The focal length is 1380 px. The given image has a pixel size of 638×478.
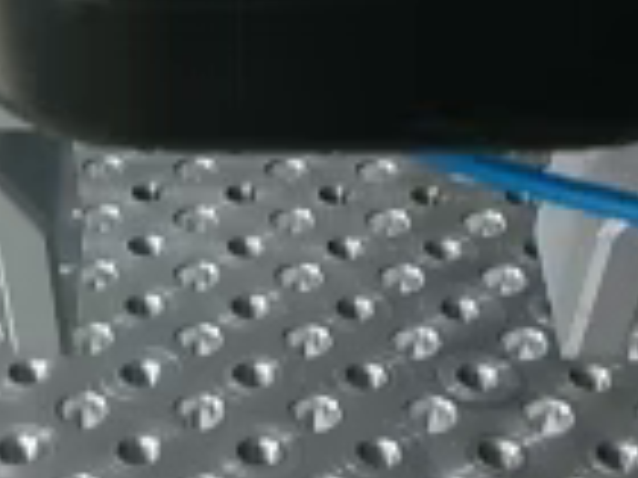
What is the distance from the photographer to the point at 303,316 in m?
0.26

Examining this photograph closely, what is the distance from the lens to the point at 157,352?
0.814 feet

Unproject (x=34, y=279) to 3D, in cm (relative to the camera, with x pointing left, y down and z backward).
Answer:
(3.4, 0.5, -16.5)

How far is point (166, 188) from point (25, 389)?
0.07 m

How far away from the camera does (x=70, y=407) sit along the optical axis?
0.775 ft

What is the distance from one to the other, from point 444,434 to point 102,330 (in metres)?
0.07

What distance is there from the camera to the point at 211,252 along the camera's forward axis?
0.28 metres

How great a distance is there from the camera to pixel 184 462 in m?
0.23

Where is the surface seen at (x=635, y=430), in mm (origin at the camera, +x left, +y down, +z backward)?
(-54, 33, -240)

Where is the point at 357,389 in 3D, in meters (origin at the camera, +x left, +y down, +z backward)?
(-0.007, 0.026, -0.243)

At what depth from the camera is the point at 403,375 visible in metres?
0.25

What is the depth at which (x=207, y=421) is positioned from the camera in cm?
23.7

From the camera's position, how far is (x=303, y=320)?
10.18 inches

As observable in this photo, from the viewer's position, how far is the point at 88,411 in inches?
9.30
